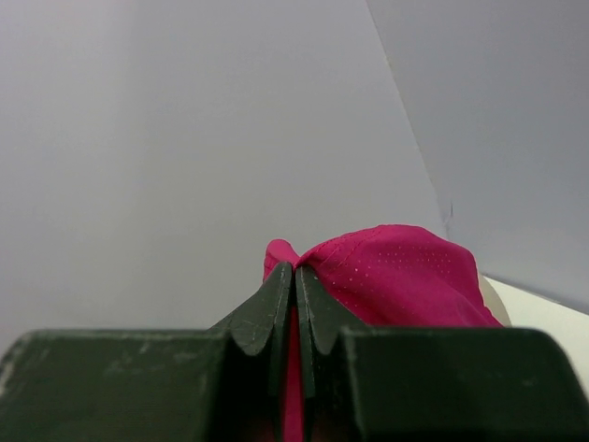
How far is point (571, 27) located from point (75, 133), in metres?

0.581 metres

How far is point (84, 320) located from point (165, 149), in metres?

0.255 metres

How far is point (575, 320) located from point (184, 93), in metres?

0.731 metres

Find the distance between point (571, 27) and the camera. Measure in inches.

15.8 inches

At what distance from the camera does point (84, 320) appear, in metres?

0.490 metres

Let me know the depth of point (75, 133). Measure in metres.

0.438 metres

